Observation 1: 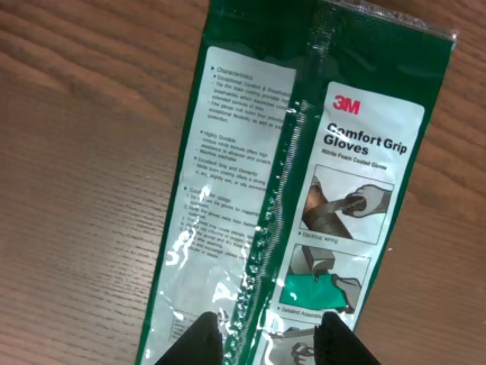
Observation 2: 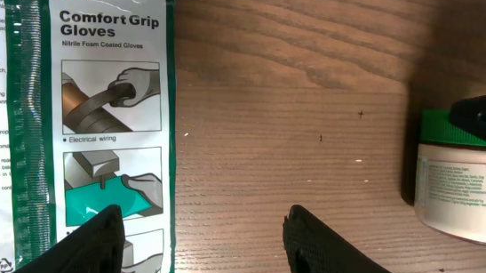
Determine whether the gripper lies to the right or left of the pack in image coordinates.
right

